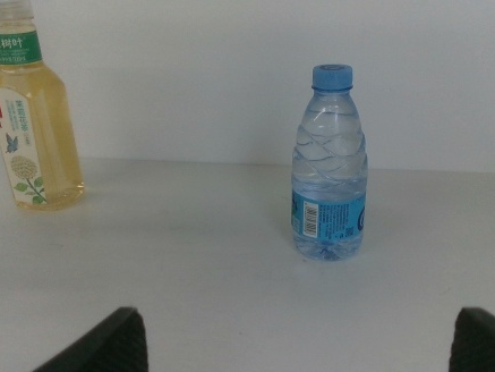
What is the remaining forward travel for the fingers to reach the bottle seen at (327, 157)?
about 29.7 centimeters

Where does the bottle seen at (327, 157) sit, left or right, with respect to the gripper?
right

